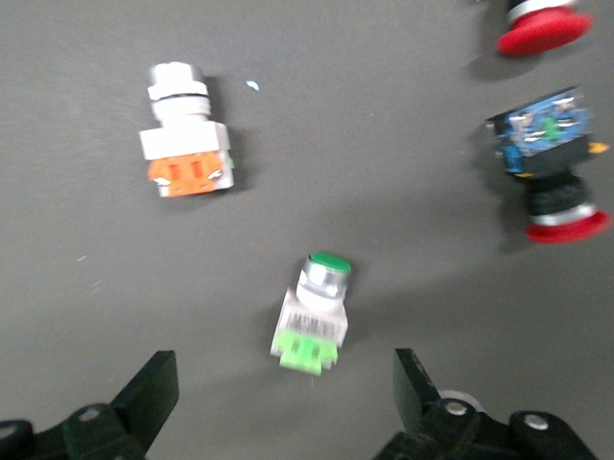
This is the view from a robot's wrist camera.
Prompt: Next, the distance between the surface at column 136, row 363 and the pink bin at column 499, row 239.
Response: not visible

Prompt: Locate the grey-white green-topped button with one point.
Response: column 311, row 320

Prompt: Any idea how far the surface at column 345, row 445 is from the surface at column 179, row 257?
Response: 16.9 centimetres

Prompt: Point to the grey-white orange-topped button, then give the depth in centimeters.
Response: column 186, row 143, 18.4 centimetres

